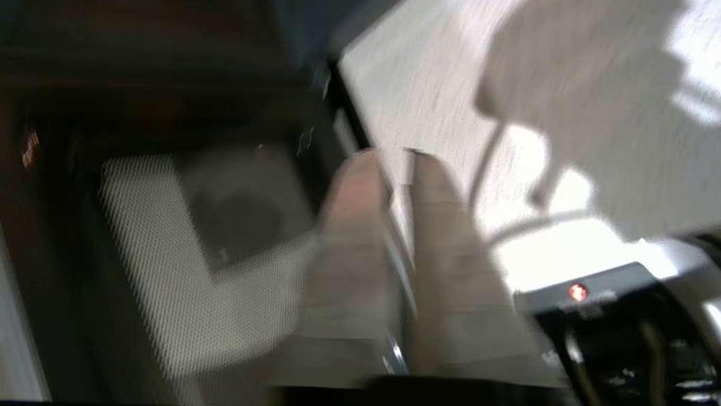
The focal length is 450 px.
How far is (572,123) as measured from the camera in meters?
0.299

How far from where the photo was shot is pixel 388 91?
0.369 m

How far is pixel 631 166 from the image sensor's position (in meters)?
0.285

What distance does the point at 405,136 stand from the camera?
0.369 meters

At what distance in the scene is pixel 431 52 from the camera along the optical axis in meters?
0.342

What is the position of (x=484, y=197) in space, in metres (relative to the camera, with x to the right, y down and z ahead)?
(0.095, -0.005, 0.342)

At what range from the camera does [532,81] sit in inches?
12.11

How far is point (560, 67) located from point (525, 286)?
0.160m

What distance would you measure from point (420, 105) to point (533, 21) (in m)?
0.100

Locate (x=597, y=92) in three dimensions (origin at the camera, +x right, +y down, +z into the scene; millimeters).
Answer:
(154, -72, 287)

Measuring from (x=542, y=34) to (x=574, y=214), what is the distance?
0.126 meters

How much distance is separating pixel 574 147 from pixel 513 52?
0.079 metres

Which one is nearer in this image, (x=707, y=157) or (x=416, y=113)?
(x=707, y=157)

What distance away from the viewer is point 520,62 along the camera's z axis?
31.0cm

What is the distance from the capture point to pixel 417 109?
0.359m

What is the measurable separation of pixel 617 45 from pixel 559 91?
42 mm

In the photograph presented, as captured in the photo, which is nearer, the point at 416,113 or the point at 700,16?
the point at 700,16

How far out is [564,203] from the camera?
312 millimetres

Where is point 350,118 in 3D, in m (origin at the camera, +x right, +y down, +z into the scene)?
(-0.009, -0.075, 0.391)

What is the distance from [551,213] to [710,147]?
3.87 inches
